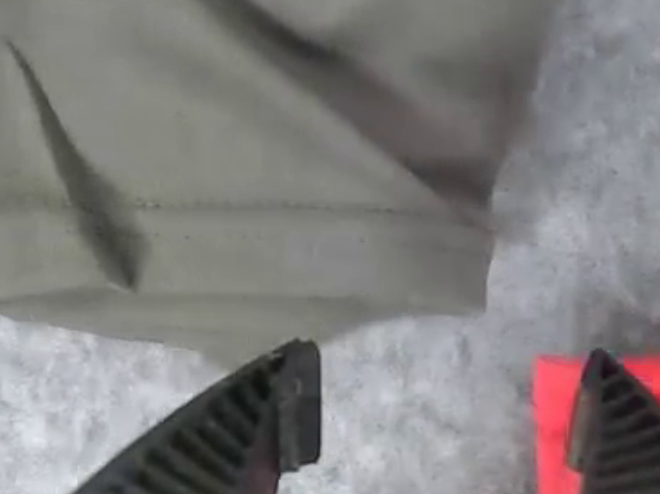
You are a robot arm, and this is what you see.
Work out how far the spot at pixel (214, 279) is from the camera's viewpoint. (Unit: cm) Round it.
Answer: 18 cm
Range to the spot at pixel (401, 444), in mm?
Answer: 211 mm
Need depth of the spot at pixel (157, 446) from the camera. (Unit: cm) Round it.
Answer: 10 cm
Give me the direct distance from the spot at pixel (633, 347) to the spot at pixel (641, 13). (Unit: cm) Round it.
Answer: 8 cm
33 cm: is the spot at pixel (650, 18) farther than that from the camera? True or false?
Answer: false
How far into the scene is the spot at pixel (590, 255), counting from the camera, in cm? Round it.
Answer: 19 cm
